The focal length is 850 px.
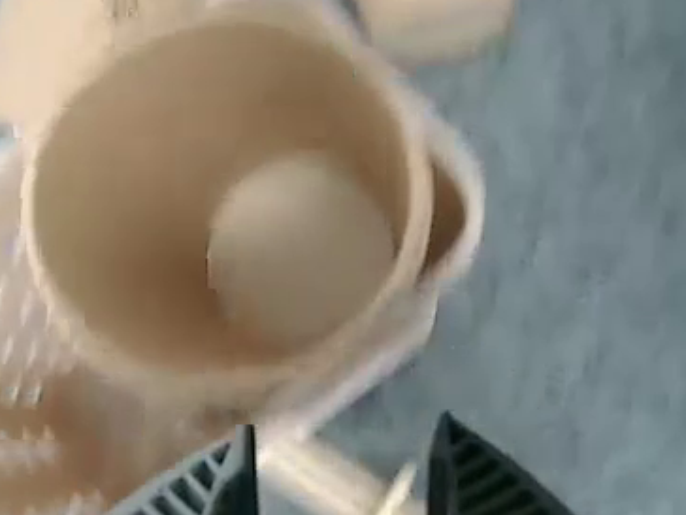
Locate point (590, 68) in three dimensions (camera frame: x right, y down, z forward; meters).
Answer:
(0.091, -0.069, 0.322)

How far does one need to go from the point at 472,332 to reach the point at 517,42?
4.41 inches

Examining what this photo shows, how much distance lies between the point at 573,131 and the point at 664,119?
0.101ft

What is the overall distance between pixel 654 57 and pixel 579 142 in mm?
40

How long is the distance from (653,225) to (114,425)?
21.1 centimetres

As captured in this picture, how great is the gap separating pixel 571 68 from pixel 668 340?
0.106 metres

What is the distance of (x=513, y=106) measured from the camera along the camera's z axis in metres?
0.325

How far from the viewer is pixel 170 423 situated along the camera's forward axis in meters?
0.317

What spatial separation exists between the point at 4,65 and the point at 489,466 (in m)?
0.276

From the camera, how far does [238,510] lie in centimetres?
11.5

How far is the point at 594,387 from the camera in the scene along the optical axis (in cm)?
29.4

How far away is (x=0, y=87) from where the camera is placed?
1.073 feet

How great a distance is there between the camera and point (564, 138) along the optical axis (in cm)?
31.7

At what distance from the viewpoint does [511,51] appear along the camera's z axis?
1.083 feet

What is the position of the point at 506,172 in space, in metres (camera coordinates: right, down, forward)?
(0.060, -0.031, 0.319)

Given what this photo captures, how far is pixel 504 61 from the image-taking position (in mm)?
330

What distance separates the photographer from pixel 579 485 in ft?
0.942

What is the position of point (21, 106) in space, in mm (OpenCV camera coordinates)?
(-122, -57, 326)
